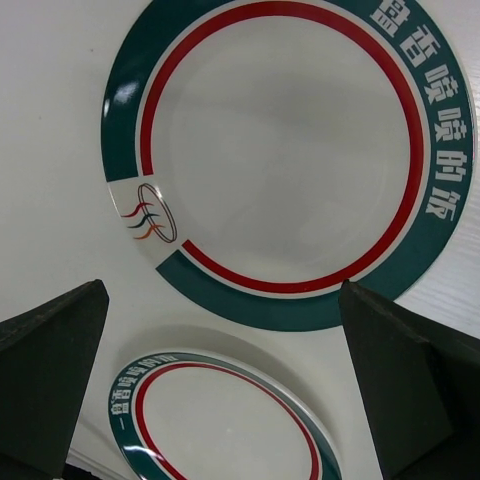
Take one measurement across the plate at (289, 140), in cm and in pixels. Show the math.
True size ≈ 19.9 cm
Opposite edges: (104, 165), (473, 165)
Apparent size = 473 − 104 = 369 px
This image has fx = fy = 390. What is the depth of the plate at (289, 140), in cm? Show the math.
Distance from the camera = focal length × true size ÷ apparent size = 390 × 19.9 ÷ 369 = 21.0 cm
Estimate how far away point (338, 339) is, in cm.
25.0
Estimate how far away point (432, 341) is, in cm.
8.5
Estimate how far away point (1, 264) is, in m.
0.344
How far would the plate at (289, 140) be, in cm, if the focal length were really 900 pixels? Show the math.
Distance from the camera = focal length × true size ÷ apparent size = 900 × 19.9 ÷ 369 = 48.5 cm
